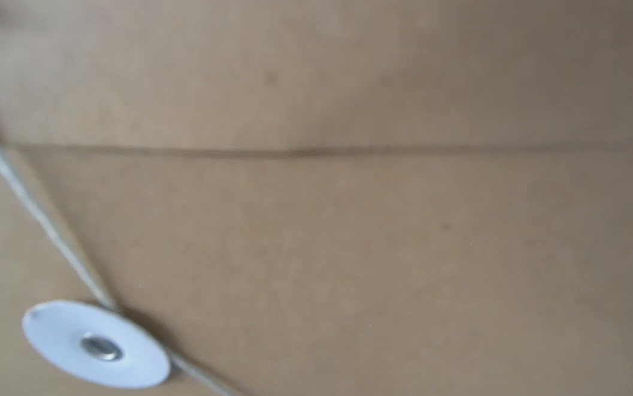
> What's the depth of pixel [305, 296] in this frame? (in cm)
6.7 cm
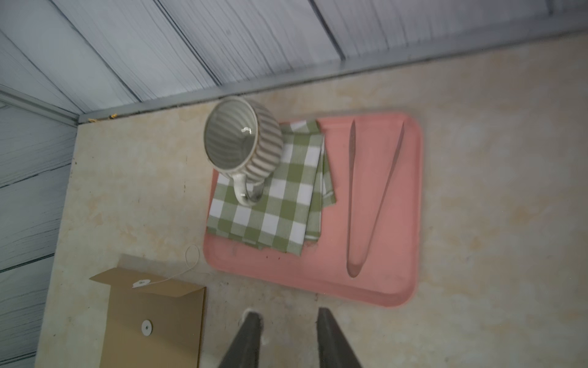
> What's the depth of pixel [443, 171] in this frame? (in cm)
24.5 cm
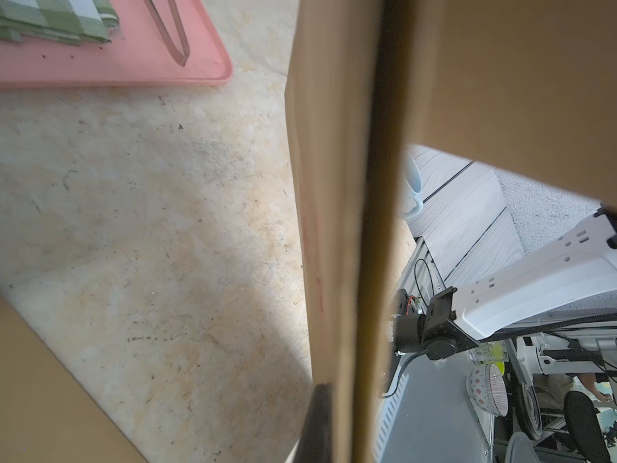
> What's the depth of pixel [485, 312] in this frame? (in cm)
32.5 cm
